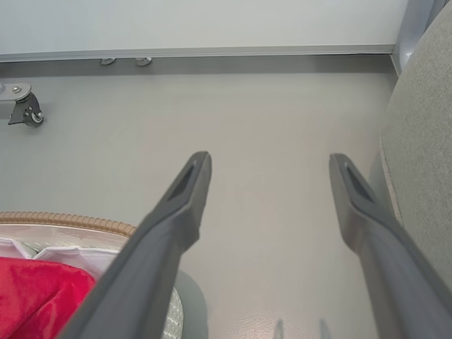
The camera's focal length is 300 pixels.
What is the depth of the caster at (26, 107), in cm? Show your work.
Actual size ≈ 6.3 cm
Edge pixels: (25, 124), (28, 94)
Size in pixels = sqrt((28 - 25)^2 + (124 - 94)^2) = 30 px
Depth = focal length * actual size / size in pixels = 300 * 6.3 / 30 = 63.0 cm
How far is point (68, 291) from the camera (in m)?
0.32
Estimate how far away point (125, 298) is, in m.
0.06
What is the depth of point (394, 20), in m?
0.54
